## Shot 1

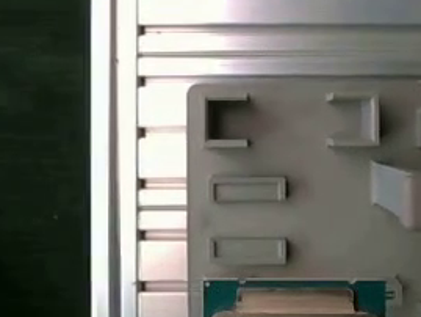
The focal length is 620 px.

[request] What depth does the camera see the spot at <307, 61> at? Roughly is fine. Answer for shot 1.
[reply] About 478 millimetres from the camera.
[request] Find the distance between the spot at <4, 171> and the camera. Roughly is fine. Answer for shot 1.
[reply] I'd estimate 1363 millimetres.
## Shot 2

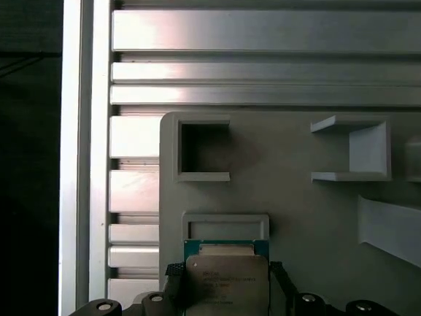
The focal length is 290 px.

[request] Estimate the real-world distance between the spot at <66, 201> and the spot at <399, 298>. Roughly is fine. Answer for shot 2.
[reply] I'd say 249 millimetres.
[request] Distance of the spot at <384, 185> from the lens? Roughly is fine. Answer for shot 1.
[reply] Roughly 439 millimetres.
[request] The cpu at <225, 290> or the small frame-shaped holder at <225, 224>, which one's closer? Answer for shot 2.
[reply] The closer one is the cpu.
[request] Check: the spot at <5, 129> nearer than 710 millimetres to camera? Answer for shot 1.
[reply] no
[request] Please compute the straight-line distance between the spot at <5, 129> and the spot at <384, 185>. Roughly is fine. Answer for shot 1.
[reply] Just about 1082 millimetres.
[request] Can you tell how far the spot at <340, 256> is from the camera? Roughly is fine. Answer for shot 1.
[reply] 476 millimetres or so.
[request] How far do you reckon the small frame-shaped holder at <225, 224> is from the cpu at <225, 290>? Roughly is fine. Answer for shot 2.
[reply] The distance is about 53 millimetres.
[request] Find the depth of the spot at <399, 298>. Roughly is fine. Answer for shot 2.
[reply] About 203 millimetres.
